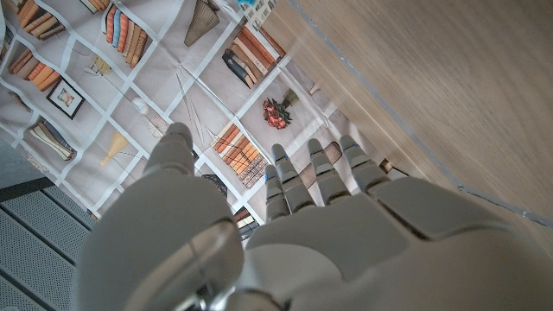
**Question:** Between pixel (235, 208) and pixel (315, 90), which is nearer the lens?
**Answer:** pixel (315, 90)

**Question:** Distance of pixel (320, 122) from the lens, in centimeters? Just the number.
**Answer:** 56.7

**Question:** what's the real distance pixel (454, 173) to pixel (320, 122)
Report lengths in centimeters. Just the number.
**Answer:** 32.5

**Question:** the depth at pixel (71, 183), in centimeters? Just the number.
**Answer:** 69.8

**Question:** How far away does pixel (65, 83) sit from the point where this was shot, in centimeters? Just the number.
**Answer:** 63.7

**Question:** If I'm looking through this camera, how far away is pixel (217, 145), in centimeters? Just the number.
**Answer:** 61.2

